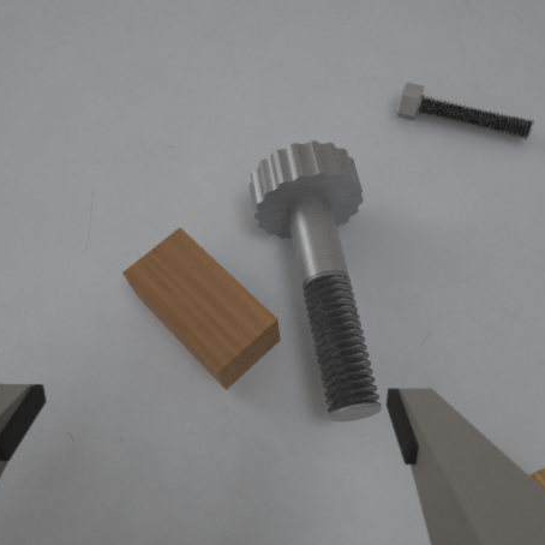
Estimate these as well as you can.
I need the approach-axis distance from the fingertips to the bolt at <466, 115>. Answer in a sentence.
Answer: The gripper's remaining advance to be level with the bolt at <466, 115> is 19.4 centimeters.
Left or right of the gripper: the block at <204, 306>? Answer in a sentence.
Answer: To reach the block at <204, 306>, the hand has to go left.
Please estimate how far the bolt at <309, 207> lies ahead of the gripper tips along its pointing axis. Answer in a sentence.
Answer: For the fingertips to be even with the bolt at <309, 207>, the arm must advance 13.2 centimeters.
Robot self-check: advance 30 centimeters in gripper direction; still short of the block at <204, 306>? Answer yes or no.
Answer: no
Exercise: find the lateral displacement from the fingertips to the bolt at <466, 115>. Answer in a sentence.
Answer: The left/right gap between the gripper fingers and the bolt at <466, 115> measures 10.8 centimeters to the right.
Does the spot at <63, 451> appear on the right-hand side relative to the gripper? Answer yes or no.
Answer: no
